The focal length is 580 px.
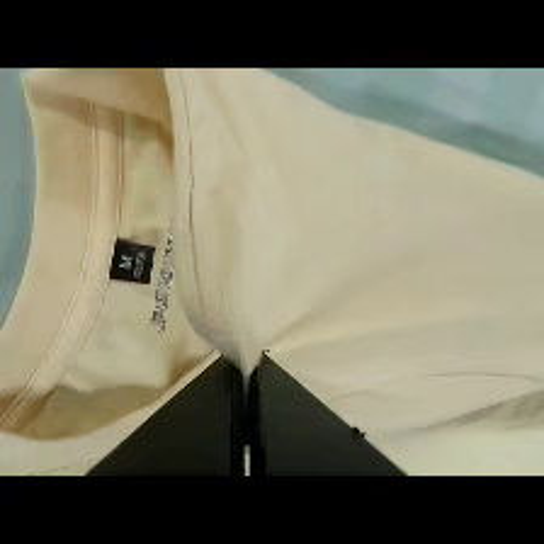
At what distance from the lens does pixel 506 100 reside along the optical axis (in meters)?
0.303

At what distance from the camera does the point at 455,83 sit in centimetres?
28.4

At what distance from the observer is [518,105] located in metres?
0.308

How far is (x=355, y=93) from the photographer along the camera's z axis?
0.848ft

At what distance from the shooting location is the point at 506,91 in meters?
0.301
